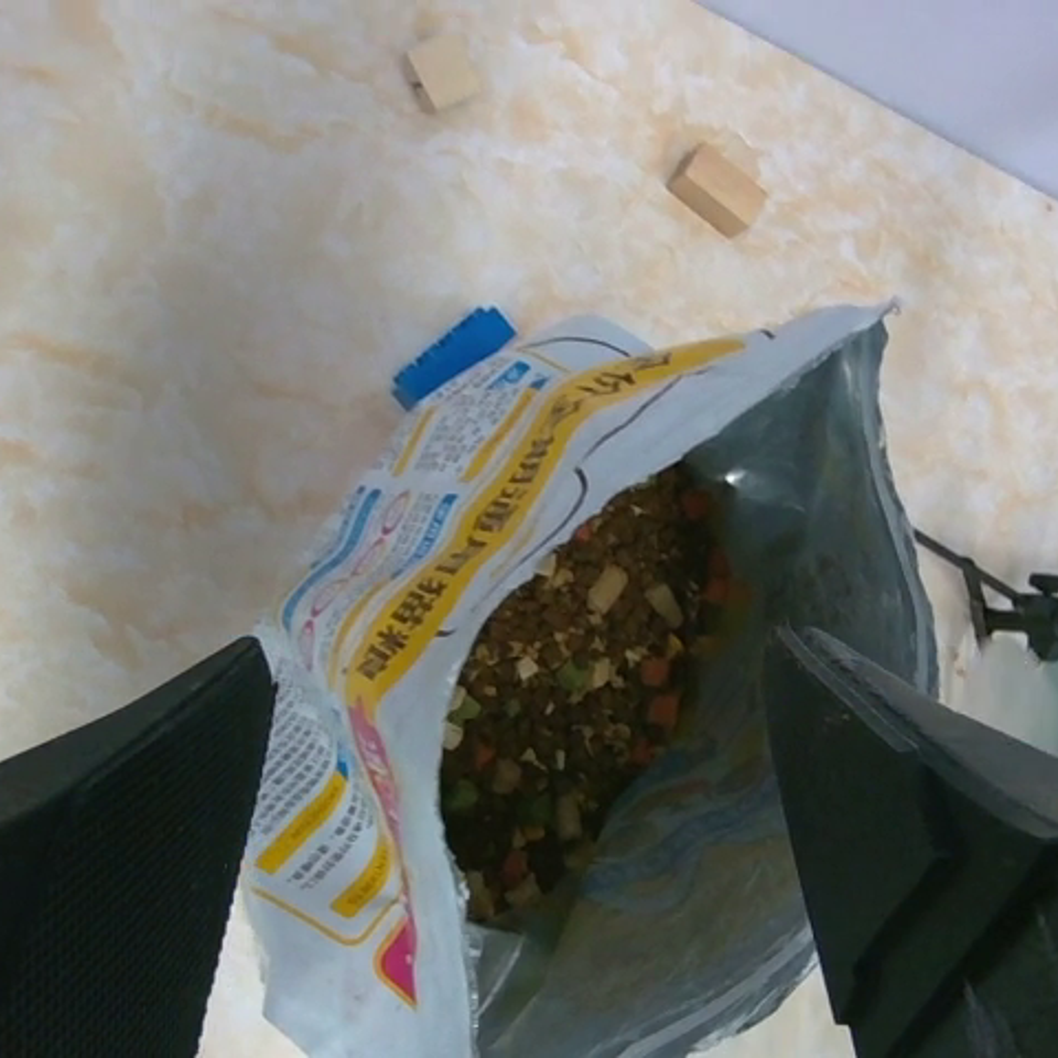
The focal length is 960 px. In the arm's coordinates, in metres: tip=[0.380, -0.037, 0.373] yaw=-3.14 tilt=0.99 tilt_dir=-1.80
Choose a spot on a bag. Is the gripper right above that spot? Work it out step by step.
Bag: pixel (653, 959)
Where the gripper would land: (383, 632)
Offset right in the image ~ 0.071 m
Offset up in the image ~ -0.088 m
Image right, in the arm's axes = (cos(yaw), sin(yaw)) = (cos(-3.14), sin(-3.14)) = (-1.000, -0.002)
Image up, in the arm's axes = (-sin(yaw), cos(yaw)) = (0.002, -1.000)
Move = offset right * image right + offset up * image up = 0.071 * (-1.000, -0.002) + (-0.088) * (0.002, -1.000) = (-0.071, 0.088) m
Goal = tip + move = (0.380, -0.037) + (-0.071, 0.088) = (0.309, 0.051) m
Length of the move = sqrt((-0.071)**2 + 0.088**2) = 0.113 m
Lined up (within 0.02 m)? 0.113 >= 0.02, so no
